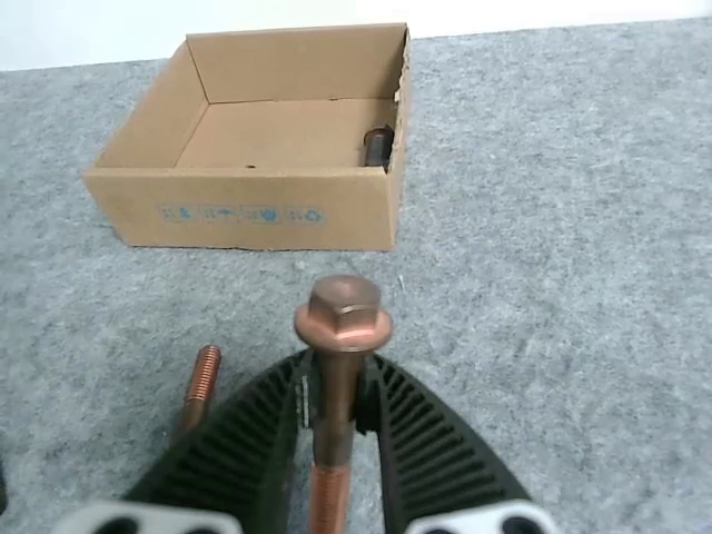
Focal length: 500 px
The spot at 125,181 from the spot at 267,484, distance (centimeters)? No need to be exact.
Best guess: 20 cm.
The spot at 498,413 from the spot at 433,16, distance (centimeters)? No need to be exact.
Best guess: 33 cm.
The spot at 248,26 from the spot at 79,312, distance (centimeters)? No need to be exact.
Best guess: 28 cm.
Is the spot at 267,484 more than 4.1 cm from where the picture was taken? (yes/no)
yes
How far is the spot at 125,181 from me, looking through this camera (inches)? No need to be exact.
Maybe 10 in.
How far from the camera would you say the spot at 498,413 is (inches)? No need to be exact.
About 8 in from the camera.
